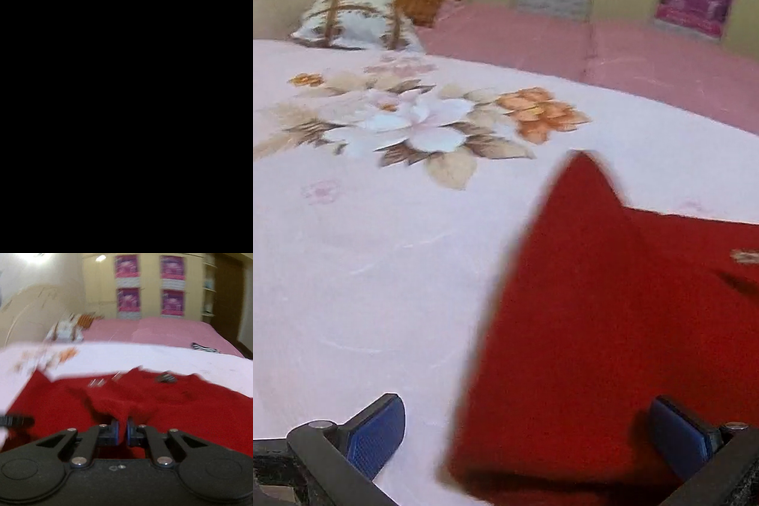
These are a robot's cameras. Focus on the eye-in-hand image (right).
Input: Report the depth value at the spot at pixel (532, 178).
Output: The depth is 269 millimeters.
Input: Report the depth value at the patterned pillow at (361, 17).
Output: The depth is 1062 millimeters.
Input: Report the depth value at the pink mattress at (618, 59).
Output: The depth is 1215 millimeters.
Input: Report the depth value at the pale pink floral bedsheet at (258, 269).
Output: The depth is 190 millimeters.
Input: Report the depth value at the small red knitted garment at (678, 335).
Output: The depth is 174 millimeters.
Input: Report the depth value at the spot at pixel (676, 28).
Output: The depth is 2108 millimeters.
